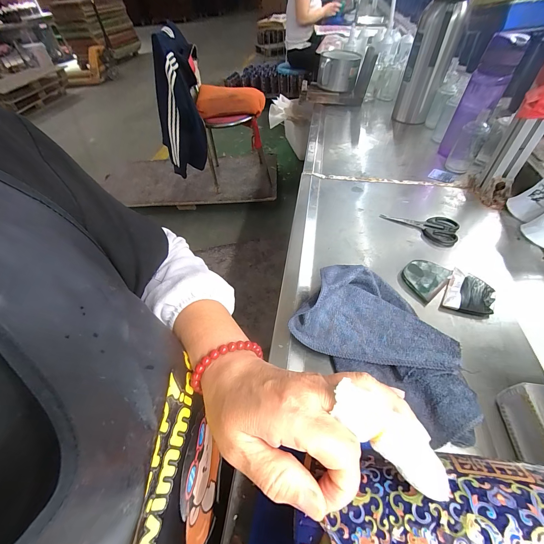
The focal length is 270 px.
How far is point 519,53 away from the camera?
0.530m

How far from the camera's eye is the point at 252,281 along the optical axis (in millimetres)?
1216

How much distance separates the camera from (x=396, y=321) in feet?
1.063

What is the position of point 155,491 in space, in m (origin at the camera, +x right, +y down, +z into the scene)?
(-0.077, 0.146, 0.178)

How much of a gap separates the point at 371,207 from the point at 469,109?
0.382m

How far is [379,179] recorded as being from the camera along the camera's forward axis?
2.041 feet

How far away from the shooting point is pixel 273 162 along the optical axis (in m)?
1.887

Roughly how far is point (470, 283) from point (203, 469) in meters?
0.424

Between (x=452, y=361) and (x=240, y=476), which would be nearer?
(x=240, y=476)

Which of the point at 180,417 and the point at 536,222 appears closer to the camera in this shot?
the point at 180,417

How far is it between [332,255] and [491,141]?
531mm

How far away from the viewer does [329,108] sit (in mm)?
955

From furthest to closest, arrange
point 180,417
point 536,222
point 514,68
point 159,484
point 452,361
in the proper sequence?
point 514,68, point 536,222, point 452,361, point 180,417, point 159,484

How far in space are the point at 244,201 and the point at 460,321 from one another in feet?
4.672

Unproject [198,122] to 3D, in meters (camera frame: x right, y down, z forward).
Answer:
(-0.377, -0.768, 1.375)

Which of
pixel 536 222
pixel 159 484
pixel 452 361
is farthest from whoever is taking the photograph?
pixel 536 222

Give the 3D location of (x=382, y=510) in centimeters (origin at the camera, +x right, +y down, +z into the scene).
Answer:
(6.2, 13.2, 14.9)

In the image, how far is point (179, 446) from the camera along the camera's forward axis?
0.666 feet

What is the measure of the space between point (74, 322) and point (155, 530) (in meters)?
0.146

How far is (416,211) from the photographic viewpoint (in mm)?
566

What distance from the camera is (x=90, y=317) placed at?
166 mm

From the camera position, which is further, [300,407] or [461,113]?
[461,113]

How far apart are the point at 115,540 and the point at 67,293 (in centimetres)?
12.6
